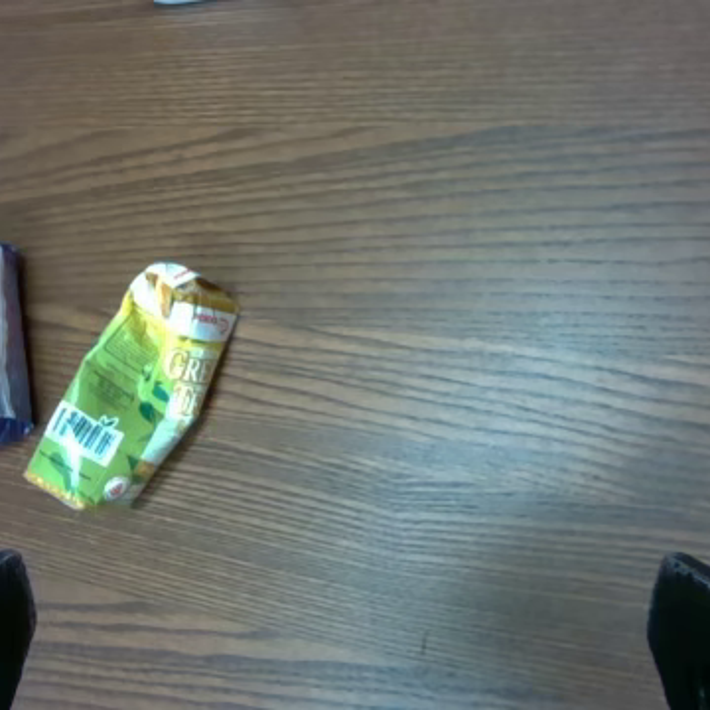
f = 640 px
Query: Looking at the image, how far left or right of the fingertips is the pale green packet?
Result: 10.9 cm to the left
